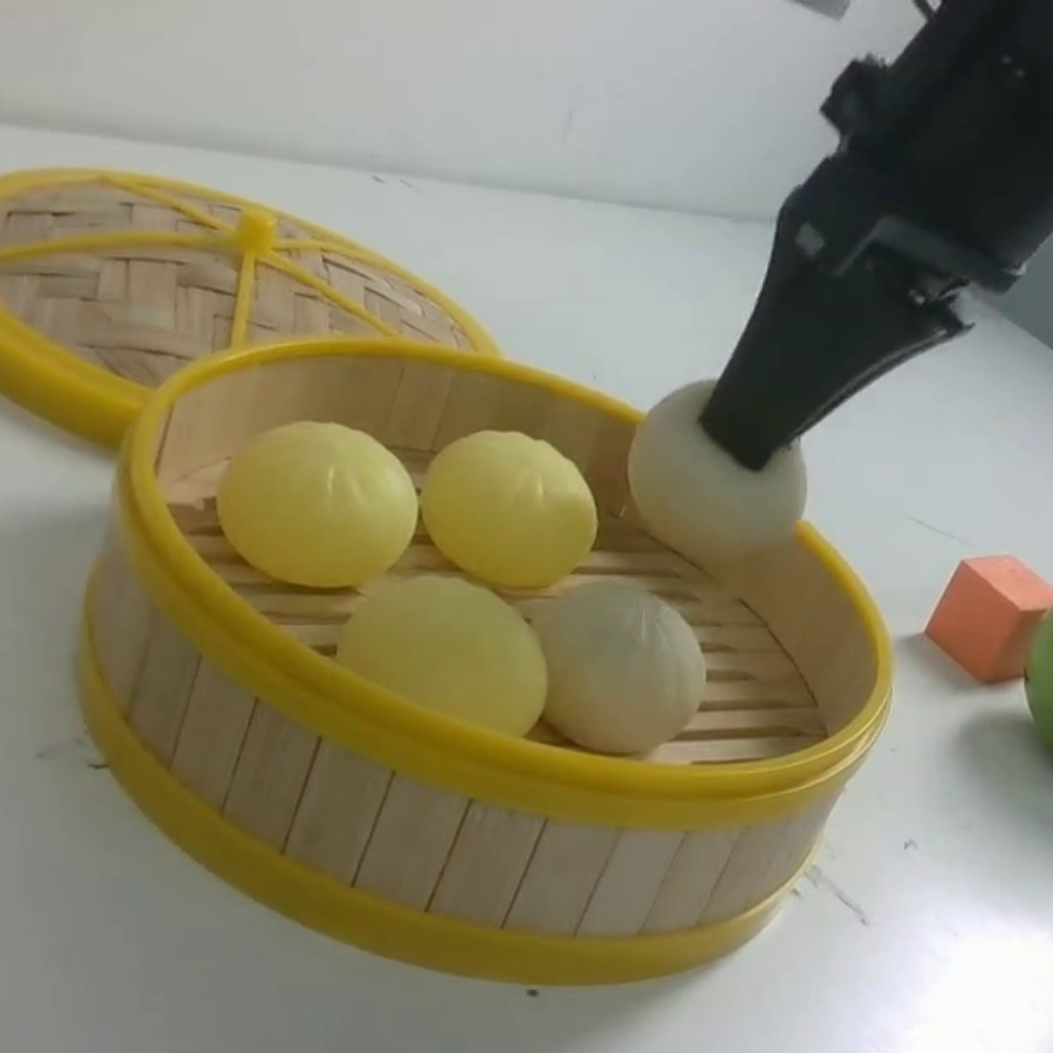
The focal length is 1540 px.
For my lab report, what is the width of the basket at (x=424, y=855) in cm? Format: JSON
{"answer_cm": 19.9}
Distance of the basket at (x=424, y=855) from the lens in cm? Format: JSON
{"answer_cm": 35.6}
